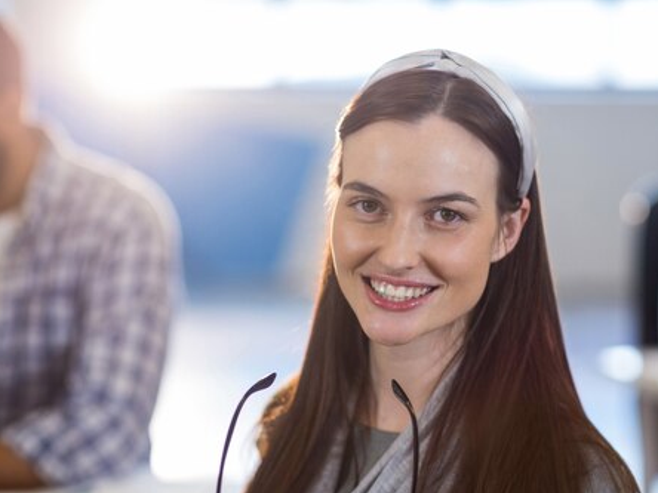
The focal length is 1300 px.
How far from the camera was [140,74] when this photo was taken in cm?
923

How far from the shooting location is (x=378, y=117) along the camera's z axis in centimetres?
100

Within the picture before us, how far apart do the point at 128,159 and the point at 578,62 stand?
333 cm

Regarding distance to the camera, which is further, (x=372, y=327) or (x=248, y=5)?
(x=248, y=5)

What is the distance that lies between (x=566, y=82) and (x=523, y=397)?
864cm

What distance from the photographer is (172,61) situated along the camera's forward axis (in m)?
9.30

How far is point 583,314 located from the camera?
8.48 meters

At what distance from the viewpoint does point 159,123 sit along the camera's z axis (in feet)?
30.6

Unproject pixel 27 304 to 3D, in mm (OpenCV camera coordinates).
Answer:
(-511, 98, 2201)

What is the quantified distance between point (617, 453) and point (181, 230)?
8.58 meters

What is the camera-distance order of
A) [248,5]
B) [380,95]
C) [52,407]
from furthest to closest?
[248,5] → [52,407] → [380,95]

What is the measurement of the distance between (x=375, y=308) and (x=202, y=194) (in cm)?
853

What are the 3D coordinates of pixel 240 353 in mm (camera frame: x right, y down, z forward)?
(-469, 568, 6899)

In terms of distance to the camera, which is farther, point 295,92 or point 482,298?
point 295,92

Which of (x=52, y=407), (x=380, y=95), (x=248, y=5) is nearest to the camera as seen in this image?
(x=380, y=95)

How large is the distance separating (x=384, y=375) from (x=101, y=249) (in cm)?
122

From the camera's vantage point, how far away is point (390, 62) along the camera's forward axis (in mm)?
1034

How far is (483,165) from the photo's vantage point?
999 millimetres

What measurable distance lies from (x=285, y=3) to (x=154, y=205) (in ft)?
23.4

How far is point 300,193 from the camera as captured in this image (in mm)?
9632

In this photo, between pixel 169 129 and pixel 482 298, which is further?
pixel 169 129

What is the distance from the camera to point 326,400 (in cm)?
115

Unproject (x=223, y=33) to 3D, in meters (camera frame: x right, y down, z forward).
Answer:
(-0.76, -1.52, 9.28)
